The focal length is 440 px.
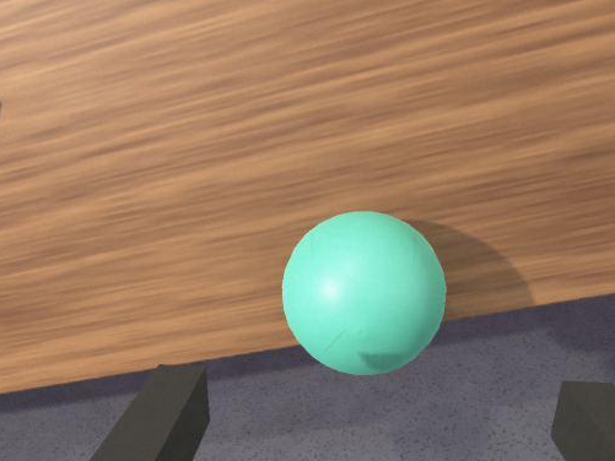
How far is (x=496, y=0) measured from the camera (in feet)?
0.572

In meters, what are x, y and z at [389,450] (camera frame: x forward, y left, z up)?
(0.310, -0.059, -0.157)

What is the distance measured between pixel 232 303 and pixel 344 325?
0.093 metres

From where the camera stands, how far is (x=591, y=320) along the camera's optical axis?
391mm

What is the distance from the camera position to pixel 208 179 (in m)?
0.211

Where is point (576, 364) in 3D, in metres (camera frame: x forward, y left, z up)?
(0.342, -0.215, -0.108)

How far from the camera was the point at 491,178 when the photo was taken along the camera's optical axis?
19.5 cm

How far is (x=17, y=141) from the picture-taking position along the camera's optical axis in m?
0.217

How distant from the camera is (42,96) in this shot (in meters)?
0.209

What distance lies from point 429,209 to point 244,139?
9.0cm

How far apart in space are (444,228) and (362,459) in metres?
0.195

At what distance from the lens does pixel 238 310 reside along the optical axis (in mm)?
231

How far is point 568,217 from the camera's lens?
7.72 inches

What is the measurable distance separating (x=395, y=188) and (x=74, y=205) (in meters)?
0.155
